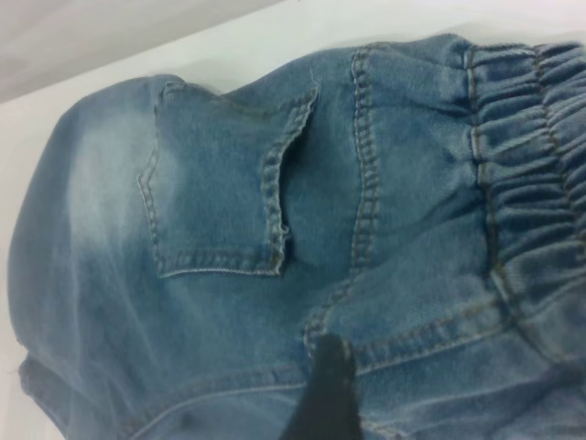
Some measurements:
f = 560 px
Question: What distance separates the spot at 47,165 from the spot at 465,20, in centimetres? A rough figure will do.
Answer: ~34 cm

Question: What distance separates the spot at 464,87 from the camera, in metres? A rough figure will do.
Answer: ~0.23 m

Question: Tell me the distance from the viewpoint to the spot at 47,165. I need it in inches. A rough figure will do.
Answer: ~18 in

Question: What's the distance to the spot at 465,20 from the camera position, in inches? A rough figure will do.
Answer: ~10 in

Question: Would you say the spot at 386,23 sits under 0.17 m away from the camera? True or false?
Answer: False

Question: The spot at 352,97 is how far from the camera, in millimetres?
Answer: ~272 mm

